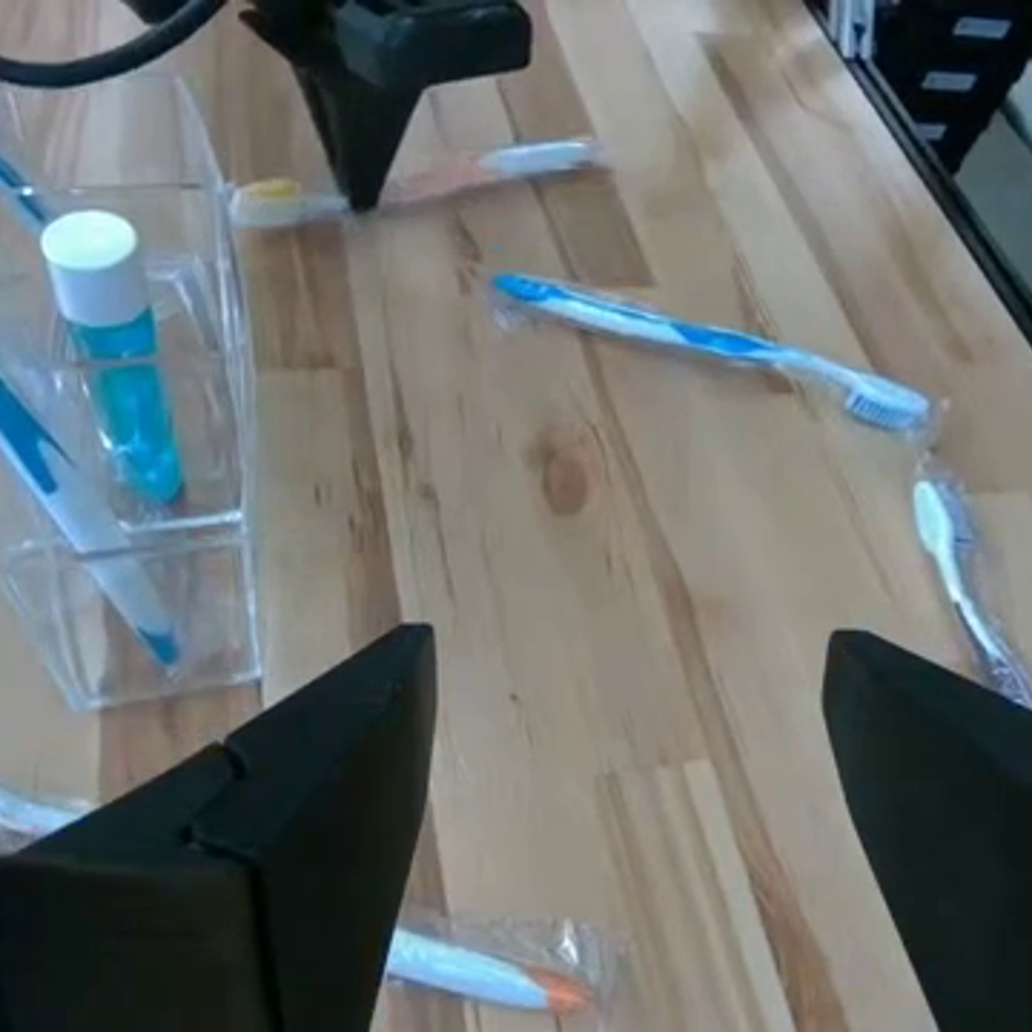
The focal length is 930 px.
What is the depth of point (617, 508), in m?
0.34
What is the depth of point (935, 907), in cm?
8.3
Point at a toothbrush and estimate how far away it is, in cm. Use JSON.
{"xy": [887, 405], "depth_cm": 38.1}
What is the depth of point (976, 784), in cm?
7.6
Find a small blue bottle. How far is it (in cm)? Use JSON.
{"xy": [84, 242], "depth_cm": 23.0}
